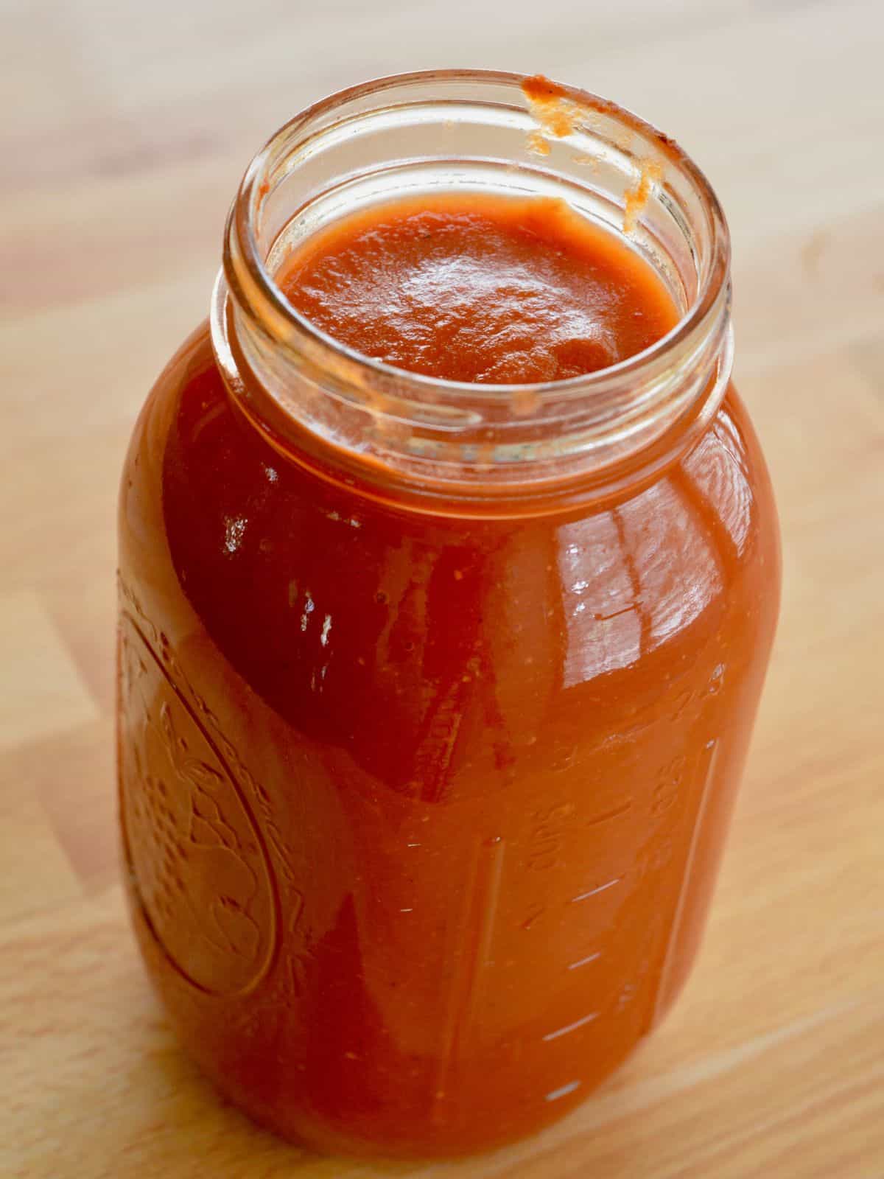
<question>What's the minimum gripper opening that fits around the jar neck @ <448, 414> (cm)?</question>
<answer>Close to 7.2cm.</answer>
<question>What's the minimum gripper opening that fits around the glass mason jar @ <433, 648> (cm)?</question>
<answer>Close to 9.5cm.</answer>
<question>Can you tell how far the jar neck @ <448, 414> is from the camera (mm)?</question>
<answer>The depth is 336mm.</answer>
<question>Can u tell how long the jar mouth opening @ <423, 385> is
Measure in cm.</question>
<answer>Roughly 7.0cm.</answer>
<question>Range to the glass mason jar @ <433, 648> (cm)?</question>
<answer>Close to 35.1cm.</answer>
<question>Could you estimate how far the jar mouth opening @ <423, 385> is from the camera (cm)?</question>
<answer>Roughly 33.4cm from the viewpoint.</answer>
